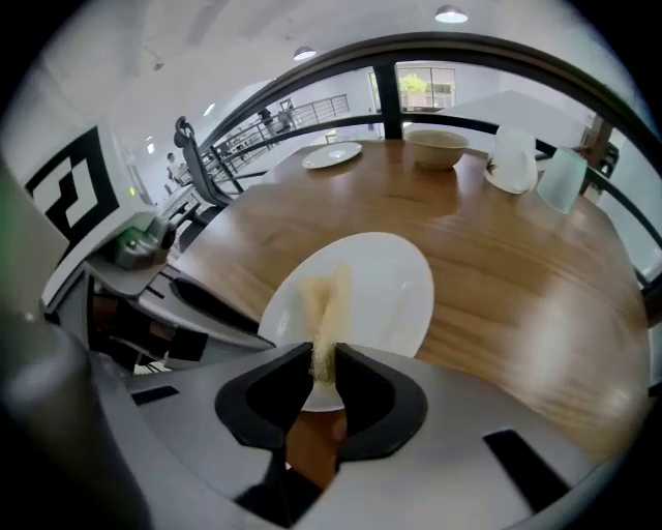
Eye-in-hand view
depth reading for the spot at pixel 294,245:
0.204 m
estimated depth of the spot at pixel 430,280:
0.109 m
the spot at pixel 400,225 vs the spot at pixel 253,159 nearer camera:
the spot at pixel 400,225
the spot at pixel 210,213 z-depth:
0.992 m
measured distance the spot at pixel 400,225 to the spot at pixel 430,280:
0.086 m
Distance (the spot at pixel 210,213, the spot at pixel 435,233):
1.359 m
